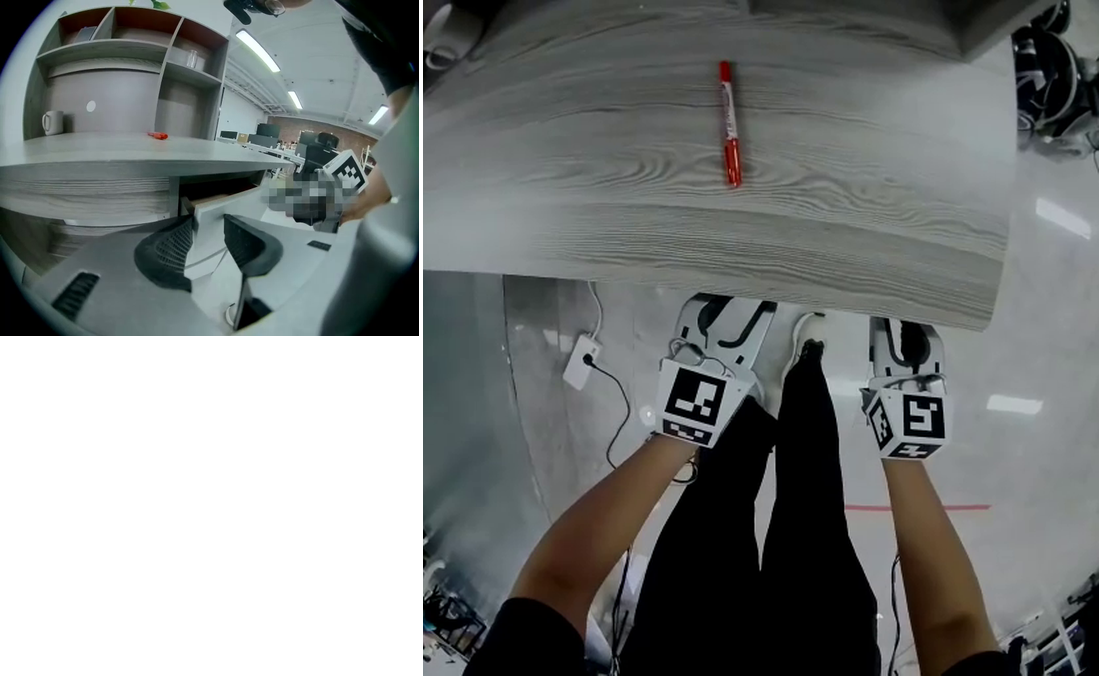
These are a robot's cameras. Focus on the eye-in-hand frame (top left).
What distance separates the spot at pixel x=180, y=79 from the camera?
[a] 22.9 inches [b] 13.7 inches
[b] 13.7 inches
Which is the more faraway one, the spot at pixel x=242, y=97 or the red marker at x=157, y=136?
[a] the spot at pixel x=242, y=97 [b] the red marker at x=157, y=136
[a] the spot at pixel x=242, y=97
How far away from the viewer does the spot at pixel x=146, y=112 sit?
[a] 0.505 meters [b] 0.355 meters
[b] 0.355 meters
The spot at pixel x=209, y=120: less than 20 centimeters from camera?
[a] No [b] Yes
[a] No
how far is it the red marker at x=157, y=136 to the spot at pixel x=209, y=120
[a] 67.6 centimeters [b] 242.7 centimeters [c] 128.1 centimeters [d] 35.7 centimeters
[d] 35.7 centimeters
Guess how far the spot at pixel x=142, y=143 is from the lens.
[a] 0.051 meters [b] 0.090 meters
[b] 0.090 meters
